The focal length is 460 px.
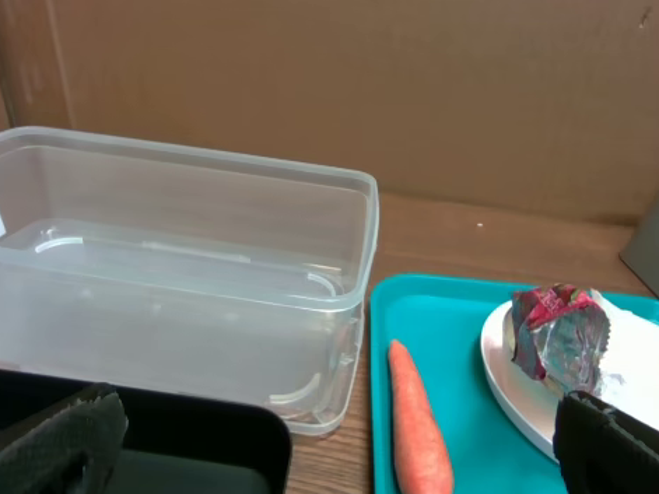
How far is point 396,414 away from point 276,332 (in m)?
0.089

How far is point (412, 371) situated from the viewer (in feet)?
0.995

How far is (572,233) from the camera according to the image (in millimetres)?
554

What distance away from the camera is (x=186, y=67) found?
56.7 centimetres

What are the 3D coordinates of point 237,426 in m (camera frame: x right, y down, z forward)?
(-0.049, 0.095, 0.242)

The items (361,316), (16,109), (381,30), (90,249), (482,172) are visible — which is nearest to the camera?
(361,316)

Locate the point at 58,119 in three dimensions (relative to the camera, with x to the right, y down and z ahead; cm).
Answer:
(-37.1, -17.4, 62.6)

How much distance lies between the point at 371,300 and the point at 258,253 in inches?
4.88

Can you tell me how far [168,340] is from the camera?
0.288m

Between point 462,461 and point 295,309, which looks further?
point 462,461

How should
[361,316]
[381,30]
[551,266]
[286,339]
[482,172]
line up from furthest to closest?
1. [482,172]
2. [381,30]
3. [551,266]
4. [361,316]
5. [286,339]

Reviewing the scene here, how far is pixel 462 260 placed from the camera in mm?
469

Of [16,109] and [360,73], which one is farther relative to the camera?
[16,109]

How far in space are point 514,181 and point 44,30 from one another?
622 mm

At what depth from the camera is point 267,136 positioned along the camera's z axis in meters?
0.596

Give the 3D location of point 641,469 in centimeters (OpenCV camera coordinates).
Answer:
(4.8, 3.5, 6.8)

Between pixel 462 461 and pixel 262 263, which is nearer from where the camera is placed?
pixel 462 461

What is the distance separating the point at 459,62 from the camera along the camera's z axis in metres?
0.521

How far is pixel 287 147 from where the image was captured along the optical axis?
60.0cm

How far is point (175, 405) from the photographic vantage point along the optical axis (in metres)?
0.241

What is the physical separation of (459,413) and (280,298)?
0.154 metres

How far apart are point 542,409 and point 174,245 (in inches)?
13.39

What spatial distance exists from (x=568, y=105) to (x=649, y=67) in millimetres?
90
